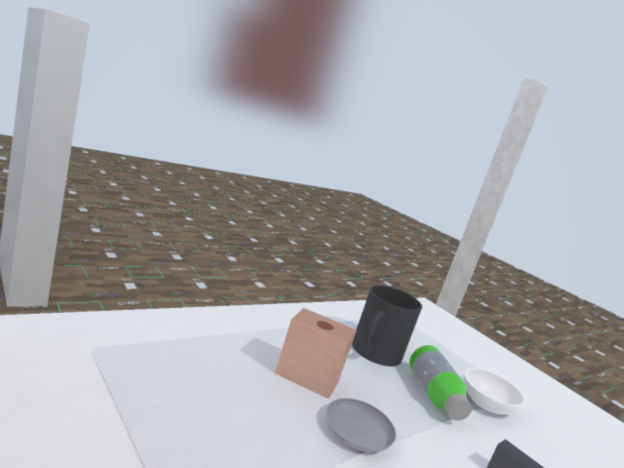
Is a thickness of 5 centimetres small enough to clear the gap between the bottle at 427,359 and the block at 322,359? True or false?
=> true
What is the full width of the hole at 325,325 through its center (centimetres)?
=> 2
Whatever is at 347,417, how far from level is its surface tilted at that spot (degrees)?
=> 0
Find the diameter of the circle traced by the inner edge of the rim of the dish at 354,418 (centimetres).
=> 8
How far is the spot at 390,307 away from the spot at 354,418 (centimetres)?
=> 18
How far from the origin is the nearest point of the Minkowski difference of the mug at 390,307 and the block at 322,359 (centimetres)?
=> 6
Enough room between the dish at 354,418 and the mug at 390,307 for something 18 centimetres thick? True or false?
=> false
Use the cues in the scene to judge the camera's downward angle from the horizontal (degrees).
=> 15
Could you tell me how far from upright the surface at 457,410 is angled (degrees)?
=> 0
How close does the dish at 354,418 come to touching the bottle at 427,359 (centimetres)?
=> 9
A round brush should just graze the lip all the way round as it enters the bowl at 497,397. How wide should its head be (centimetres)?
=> 8
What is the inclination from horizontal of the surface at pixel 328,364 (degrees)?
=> 90
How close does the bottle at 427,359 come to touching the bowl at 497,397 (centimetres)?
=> 2
